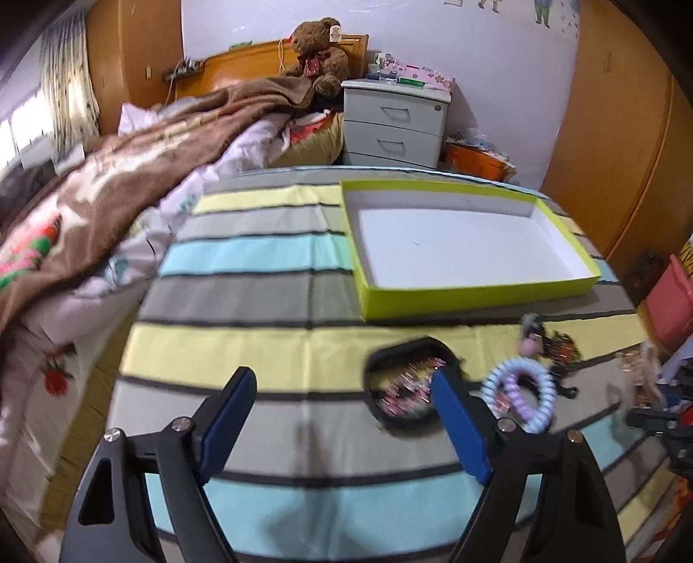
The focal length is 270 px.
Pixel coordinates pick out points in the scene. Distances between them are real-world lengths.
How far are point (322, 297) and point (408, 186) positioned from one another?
0.163 meters

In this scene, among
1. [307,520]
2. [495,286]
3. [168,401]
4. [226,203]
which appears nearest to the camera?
[307,520]

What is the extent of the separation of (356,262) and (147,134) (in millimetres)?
1352

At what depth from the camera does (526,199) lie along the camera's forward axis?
0.925 feet

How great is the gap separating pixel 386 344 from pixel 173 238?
417mm

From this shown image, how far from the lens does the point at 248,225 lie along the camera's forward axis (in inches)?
10.14

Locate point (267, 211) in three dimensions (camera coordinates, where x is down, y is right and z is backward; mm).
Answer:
(-95, -82, -274)

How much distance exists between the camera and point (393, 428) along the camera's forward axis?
0.140 m

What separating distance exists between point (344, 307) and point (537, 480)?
191 mm

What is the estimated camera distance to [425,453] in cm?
13.0

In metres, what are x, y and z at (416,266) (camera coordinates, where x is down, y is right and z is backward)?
(-0.026, 0.063, -0.221)

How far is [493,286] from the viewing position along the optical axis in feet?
0.553

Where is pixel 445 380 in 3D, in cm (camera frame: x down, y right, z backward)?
(3.4, 4.3, -10.1)

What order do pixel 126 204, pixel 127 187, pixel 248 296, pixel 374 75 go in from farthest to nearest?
pixel 374 75, pixel 127 187, pixel 126 204, pixel 248 296

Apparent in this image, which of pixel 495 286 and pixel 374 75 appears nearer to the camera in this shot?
pixel 495 286

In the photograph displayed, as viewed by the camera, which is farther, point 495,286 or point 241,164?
point 241,164

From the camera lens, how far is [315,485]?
11.8cm

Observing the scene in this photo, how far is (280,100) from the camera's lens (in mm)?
752

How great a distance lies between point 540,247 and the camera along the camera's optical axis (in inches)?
10.15

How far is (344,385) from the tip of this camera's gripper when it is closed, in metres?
0.032

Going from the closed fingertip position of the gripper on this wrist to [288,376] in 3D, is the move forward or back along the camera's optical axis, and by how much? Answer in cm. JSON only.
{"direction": "forward", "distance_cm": 2.9}

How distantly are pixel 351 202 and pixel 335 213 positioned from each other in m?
0.021

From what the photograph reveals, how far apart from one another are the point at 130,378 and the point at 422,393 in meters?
0.207

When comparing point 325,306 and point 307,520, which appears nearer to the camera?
point 307,520

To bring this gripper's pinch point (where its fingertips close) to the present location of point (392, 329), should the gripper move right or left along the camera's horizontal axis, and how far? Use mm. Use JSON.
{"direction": "right", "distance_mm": 35}

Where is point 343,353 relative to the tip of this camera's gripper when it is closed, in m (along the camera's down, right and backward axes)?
(0.001, 0.001, -0.040)

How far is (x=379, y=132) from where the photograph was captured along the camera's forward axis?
0.871 metres
